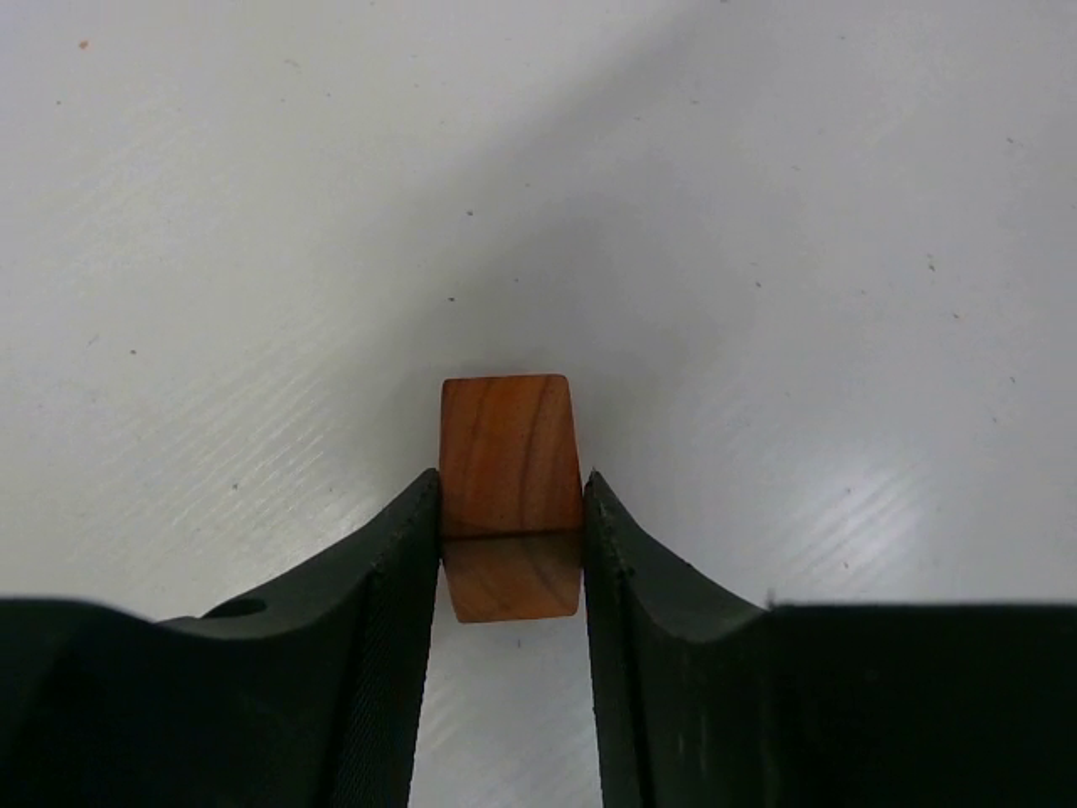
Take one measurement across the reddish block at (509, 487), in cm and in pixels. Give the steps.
Real span ≈ 5.5 cm
Endpoints: (504, 376), (517, 618)
Span in pixels = √((517 - 504)² + (618 - 376)²) = 242 px
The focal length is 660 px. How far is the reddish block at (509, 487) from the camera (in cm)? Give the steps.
Depth = focal length · real span / span in pixels = 660 · 5.5 / 242 = 15.0 cm
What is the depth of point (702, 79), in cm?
16.8
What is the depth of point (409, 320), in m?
0.163
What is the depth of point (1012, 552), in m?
0.182
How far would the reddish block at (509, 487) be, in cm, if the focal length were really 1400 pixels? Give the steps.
Depth = focal length · real span / span in pixels = 1400 · 5.5 / 242 = 31.8 cm
